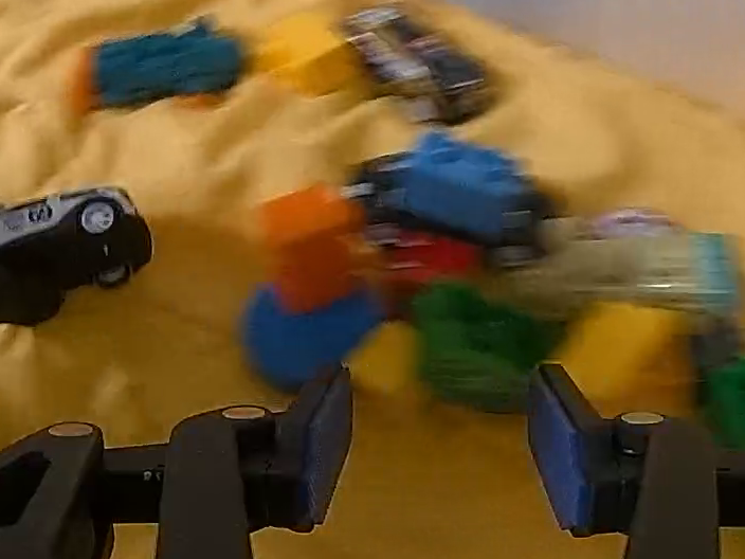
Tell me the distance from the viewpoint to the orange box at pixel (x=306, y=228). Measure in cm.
19.5 centimetres

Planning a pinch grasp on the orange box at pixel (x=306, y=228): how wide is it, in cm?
2.2 centimetres

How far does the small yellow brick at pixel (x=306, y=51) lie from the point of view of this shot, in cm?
26.8 centimetres

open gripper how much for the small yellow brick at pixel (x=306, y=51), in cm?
3.8 centimetres

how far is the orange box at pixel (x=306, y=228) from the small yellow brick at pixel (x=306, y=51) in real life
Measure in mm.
94 millimetres

